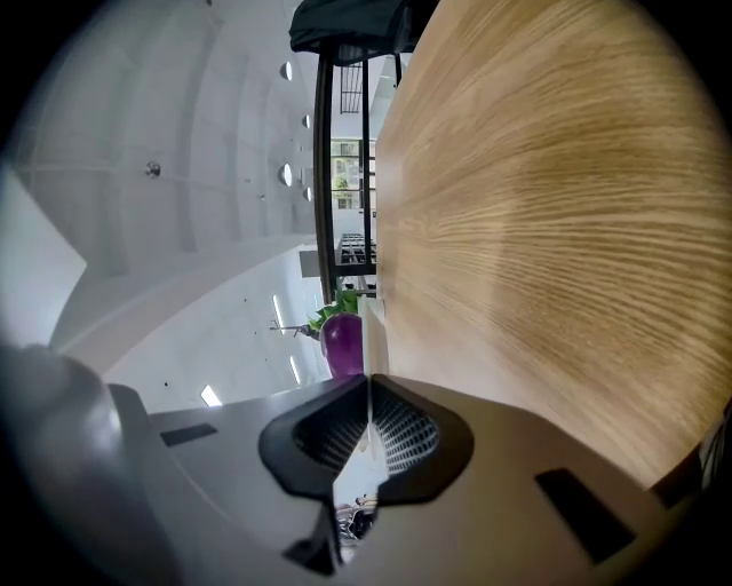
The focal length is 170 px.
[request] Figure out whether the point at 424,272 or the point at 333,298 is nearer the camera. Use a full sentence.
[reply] Of the point at 333,298 and the point at 424,272, the camera is closer to the point at 424,272.
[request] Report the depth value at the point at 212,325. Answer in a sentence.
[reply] The distance between the camera and the point at 212,325 comes out to 273.4 centimetres.
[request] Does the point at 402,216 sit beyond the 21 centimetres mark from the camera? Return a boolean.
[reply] True
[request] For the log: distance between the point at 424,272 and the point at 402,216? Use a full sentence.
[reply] Between the point at 424,272 and the point at 402,216, the distance is 16.6 centimetres.
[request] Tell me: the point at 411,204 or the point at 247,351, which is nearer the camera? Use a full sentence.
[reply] Of the point at 411,204 and the point at 247,351, the camera is closer to the point at 411,204.
